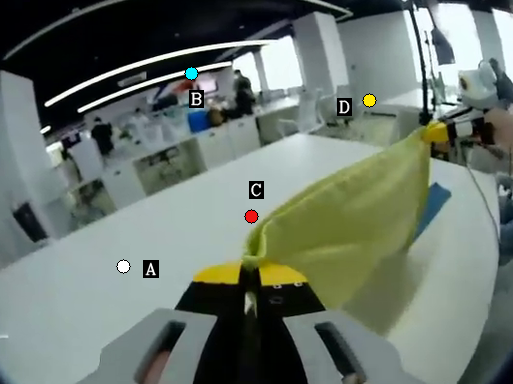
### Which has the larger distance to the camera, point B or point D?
point B

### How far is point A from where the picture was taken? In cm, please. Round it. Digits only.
49

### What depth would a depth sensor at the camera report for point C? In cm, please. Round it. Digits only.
61

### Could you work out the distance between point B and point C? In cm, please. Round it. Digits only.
675

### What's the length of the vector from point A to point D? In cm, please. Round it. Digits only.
545

